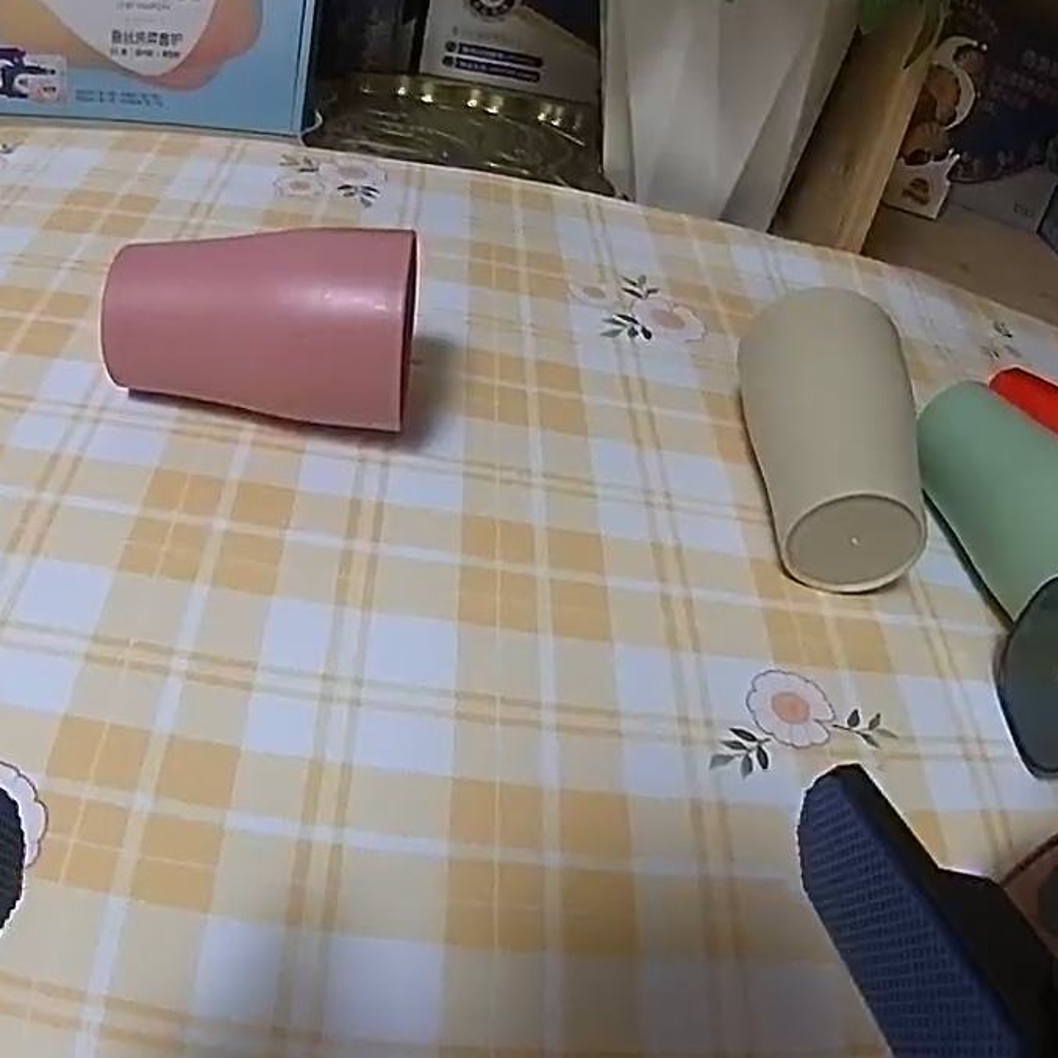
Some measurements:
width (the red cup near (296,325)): 6 centimetres
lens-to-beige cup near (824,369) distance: 33 centimetres
